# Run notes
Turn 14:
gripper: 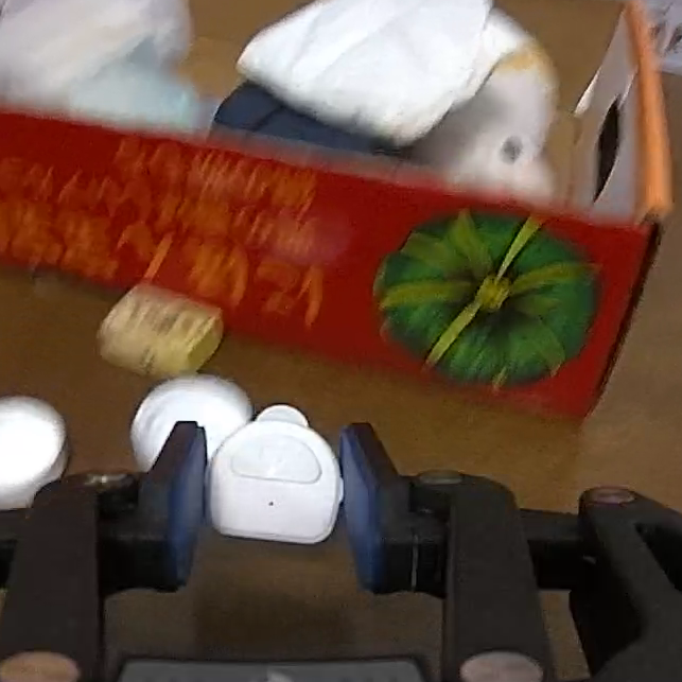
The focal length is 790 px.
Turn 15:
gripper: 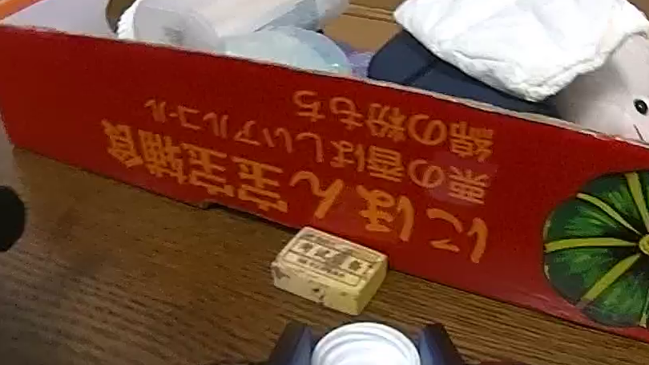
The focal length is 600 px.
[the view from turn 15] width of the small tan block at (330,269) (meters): 0.023
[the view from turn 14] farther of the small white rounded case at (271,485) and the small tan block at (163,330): small tan block
